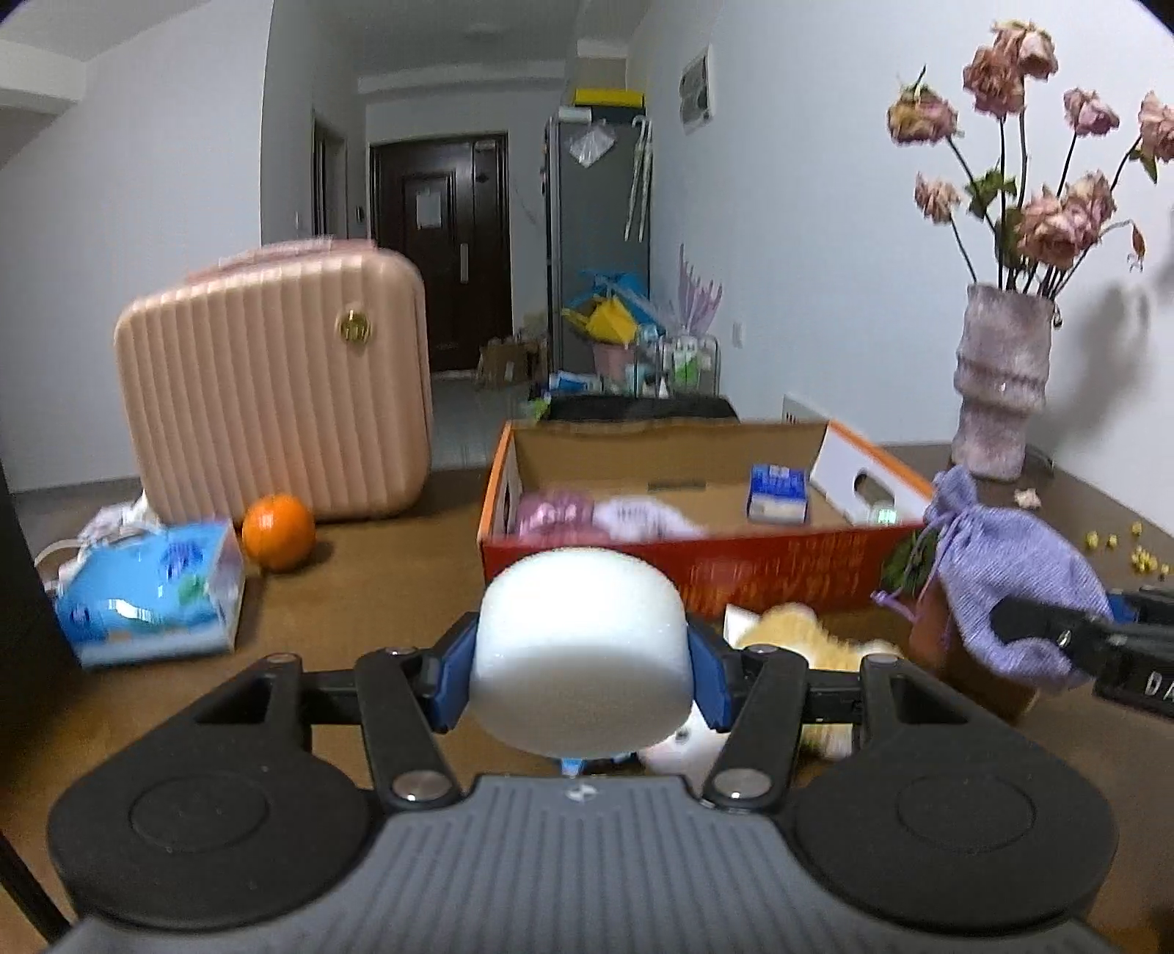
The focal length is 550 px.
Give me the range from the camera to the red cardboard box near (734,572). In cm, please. Estimated at 31.9 cm.
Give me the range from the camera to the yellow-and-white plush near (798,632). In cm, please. Estimated at 24.1 cm.
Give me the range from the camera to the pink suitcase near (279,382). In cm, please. Estimated at 40.5 cm.
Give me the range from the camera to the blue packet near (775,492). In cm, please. Estimated at 47.4 cm.
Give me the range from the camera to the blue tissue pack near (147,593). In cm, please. Estimated at 27.1 cm.
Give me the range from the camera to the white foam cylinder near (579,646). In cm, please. Estimated at 11.7 cm.
